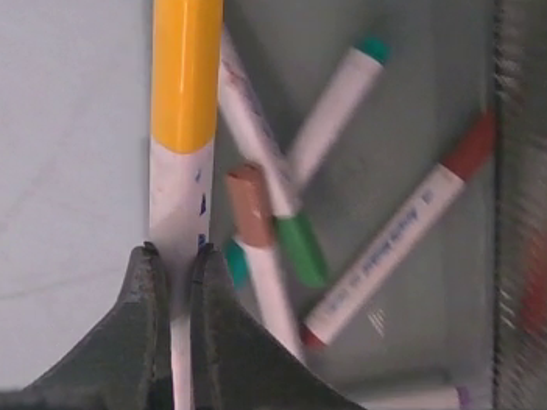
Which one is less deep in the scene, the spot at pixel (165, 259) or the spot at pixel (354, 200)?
the spot at pixel (165, 259)

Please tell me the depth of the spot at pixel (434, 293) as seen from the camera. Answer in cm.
31.4 cm

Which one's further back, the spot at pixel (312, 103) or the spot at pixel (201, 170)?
the spot at pixel (312, 103)

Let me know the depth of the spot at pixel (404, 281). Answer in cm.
30.8 cm

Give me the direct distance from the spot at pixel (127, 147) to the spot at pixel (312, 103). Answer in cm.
7.4 cm

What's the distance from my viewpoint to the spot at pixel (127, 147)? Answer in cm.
24.9 cm

